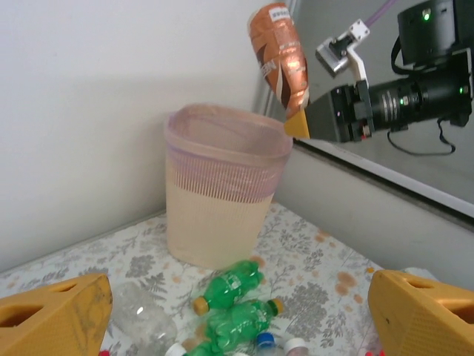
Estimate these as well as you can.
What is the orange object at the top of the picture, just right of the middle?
A crushed drink can
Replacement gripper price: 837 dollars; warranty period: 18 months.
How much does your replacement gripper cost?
The replacement gripper costs 837 dollars.
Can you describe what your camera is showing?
A black robot arm holds up a crushed orange can near a pale bin, with plastic bottles lying on a floral-patterned surface below.
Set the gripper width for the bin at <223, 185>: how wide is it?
Approximately 21.0 cm.
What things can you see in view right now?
I can see a bin, green and clear plastic bottles, a crushed orange can, a robot arm with a gripper, and a patterned surface.
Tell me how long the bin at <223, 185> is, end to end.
Approximately 36.5 cm.
